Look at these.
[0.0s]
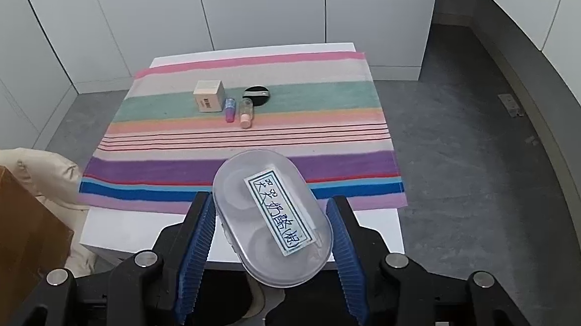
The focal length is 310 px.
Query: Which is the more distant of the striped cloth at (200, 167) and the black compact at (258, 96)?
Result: the black compact
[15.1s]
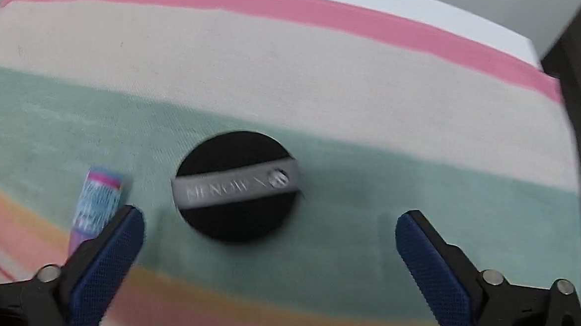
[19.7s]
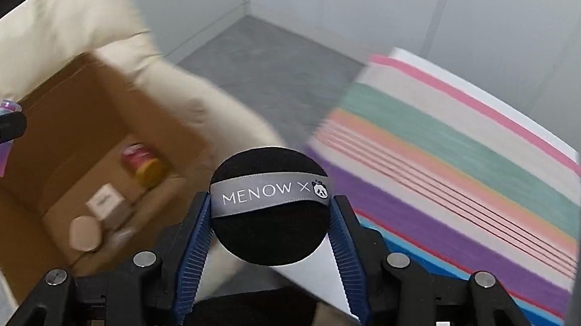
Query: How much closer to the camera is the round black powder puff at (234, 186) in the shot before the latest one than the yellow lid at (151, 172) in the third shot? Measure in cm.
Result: 34.7 cm
